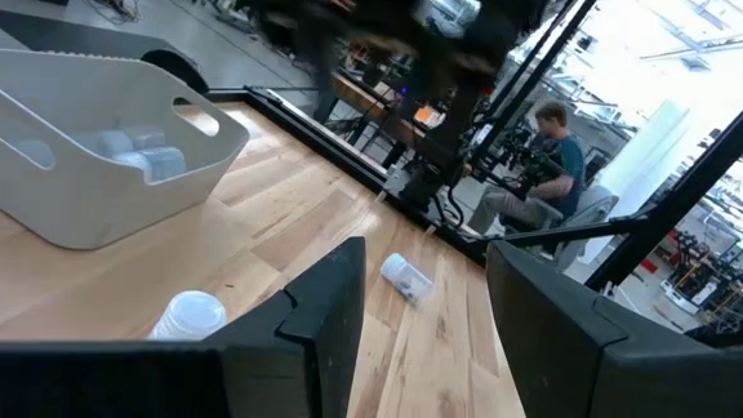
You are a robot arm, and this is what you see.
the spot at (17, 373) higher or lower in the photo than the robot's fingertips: lower
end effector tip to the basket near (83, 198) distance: 0.26 m
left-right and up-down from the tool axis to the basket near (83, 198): left 0.21 m, then down 0.04 m
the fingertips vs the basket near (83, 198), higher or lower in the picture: lower
